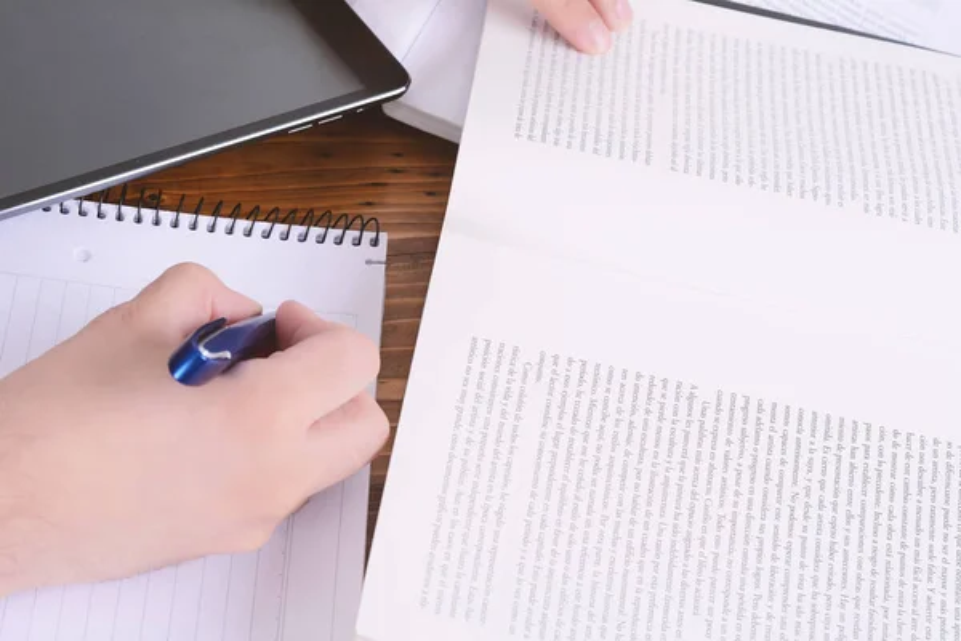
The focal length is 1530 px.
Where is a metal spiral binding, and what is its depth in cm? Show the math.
Pixel: (233, 220)
Edge pixels: (47, 207), (380, 233)
Span in pixels = √((380 − 47)² + (233 − 207)²) = 334 px
Real span ≈ 15.8 cm
Distance from the camera = focal length × real span ÷ span in pixels = 1530 × 15.8 ÷ 334 = 72.4 cm
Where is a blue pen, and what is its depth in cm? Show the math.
Pixel: (221, 348)
Edge pixels: (170, 370), (274, 326)
Span in pixels = √((274 − 170)² + (370 − 326)²) = 113 px
Real span ≈ 4.5 cm
Distance from the camera = focal length × real span ÷ span in pixels = 1530 × 4.5 ÷ 113 = 60.9 cm
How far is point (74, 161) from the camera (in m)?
0.692
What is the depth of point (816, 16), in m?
0.814
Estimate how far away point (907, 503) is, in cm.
66.0
